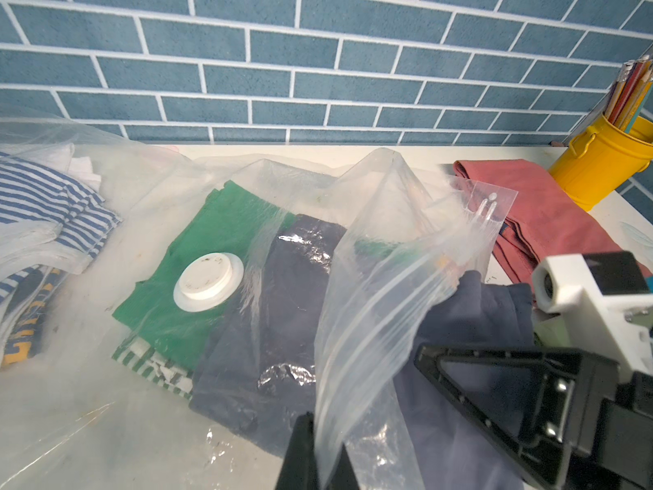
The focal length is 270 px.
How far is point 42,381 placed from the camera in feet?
0.675

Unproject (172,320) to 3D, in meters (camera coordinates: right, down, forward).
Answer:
(-0.141, 0.065, 0.243)

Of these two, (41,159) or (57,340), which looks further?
(41,159)

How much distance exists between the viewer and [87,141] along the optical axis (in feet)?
1.165

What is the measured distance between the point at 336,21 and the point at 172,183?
0.934 feet

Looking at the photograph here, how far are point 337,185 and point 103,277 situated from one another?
293 millimetres

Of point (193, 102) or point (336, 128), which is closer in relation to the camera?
point (193, 102)

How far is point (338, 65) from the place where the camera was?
399 mm

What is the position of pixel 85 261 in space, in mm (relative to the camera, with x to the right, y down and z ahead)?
(-241, 15, 262)

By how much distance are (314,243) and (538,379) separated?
0.678 feet

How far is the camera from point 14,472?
17.6 centimetres

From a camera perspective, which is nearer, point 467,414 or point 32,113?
point 467,414

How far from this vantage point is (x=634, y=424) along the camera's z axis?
121mm

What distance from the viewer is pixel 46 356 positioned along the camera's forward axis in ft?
0.705

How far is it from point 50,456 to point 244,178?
0.307 meters

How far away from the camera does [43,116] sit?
344 millimetres

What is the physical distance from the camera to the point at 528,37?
442 mm
